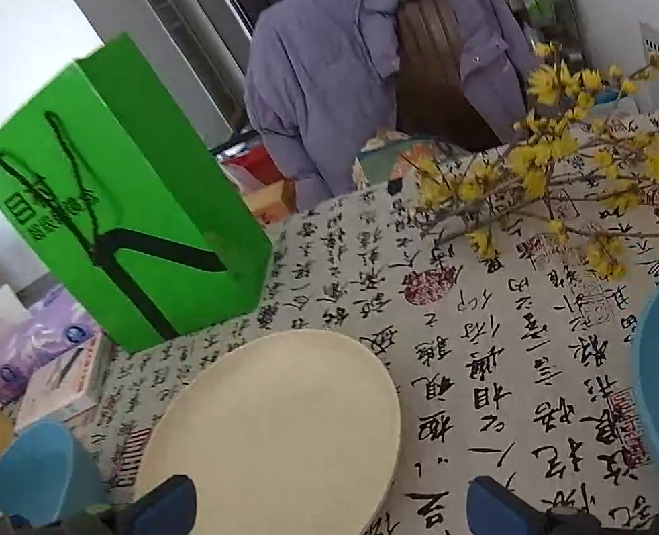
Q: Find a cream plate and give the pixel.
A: (272, 457)
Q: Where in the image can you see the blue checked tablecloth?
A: No blue checked tablecloth in view.
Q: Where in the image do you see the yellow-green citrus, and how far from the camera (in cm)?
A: Yellow-green citrus not found.
